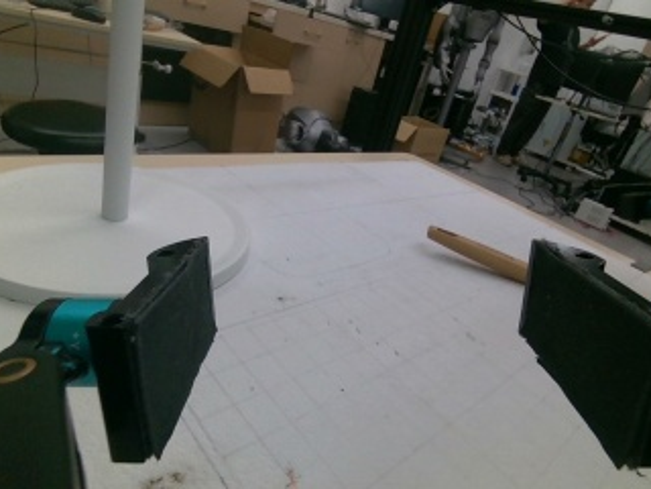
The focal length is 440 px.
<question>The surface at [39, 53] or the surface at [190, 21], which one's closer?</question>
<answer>surface at [39, 53]</answer>
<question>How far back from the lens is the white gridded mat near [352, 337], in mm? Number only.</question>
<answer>302</answer>
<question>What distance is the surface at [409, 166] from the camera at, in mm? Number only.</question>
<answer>747</answer>
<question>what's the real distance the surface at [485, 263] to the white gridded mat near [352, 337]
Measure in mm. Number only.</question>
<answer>202</answer>
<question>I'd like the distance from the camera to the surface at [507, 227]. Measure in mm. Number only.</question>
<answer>594</answer>
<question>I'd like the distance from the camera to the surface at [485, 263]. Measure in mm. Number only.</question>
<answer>441</answer>
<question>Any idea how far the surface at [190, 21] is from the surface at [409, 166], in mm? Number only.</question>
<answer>2245</answer>
